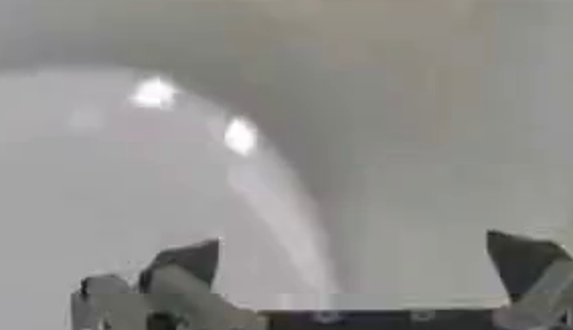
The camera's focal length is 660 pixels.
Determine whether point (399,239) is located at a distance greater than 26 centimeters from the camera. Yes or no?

yes

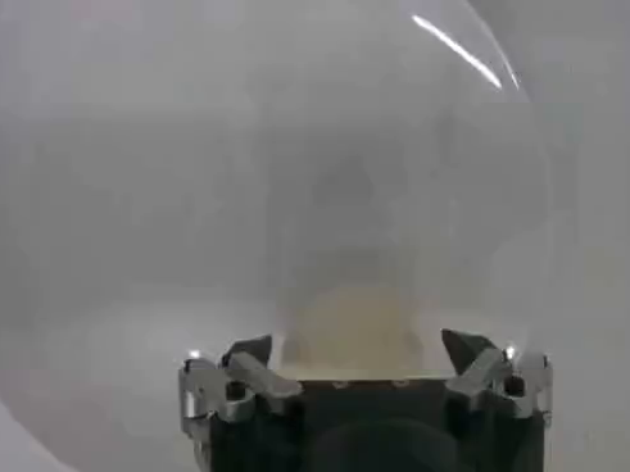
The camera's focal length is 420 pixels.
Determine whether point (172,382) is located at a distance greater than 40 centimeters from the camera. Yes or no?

no

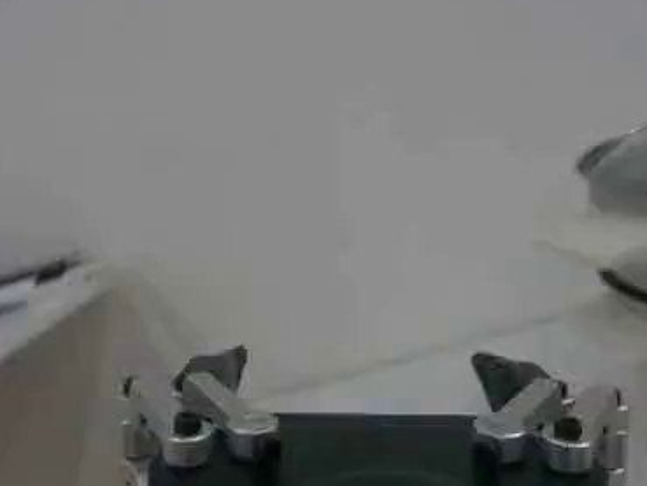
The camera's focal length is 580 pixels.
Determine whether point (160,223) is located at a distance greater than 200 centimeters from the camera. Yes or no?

no

